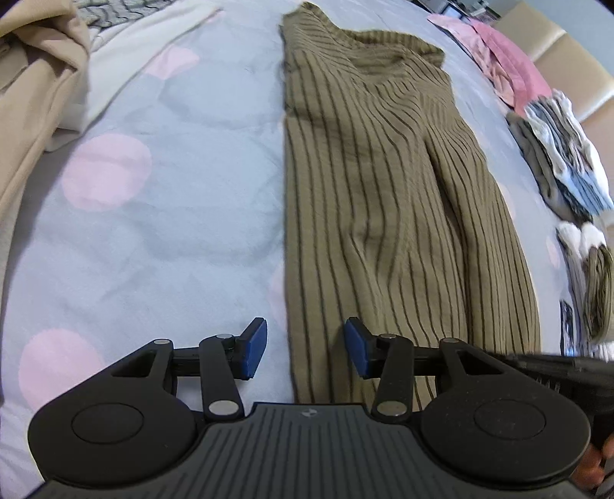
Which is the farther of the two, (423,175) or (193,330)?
(423,175)

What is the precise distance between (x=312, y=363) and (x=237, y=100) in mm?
228

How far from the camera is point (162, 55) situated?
219mm

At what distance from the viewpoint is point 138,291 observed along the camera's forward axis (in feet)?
0.48

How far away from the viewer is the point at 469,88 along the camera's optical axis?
553 mm

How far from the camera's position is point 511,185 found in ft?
1.33

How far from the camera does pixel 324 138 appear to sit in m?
0.23

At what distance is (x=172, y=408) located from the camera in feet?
0.18

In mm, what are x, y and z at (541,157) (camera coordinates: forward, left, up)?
(478, -543, 231)

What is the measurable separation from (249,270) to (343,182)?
0.331ft

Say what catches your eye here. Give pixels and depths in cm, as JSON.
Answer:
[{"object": "bed", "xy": [161, 184], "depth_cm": 17.6}, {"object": "striped shirt", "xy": [384, 215], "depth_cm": 21.0}]

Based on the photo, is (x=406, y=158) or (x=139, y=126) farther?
(x=406, y=158)

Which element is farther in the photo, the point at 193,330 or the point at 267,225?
the point at 267,225

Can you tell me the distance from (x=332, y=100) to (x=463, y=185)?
162mm

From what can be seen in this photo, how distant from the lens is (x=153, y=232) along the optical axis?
0.536 feet

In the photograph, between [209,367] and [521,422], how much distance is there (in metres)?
0.09

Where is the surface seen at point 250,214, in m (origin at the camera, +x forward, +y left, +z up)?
(0.193, 0.040, 0.029)

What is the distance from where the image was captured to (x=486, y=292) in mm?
231
